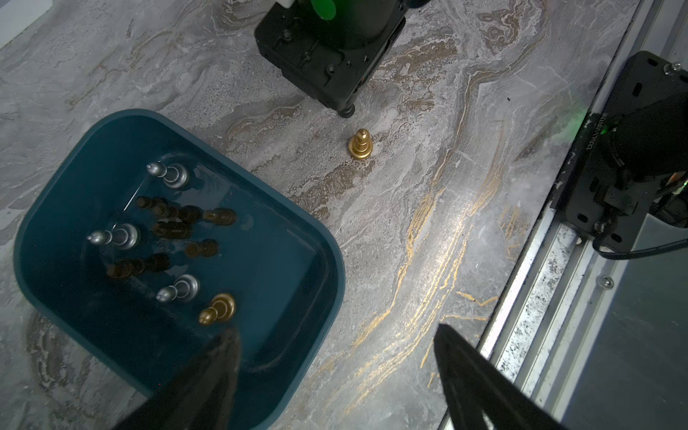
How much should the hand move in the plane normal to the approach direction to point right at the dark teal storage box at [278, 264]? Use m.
0.060 m to the left, 0.070 m down
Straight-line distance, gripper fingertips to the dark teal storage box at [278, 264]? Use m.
0.155 m
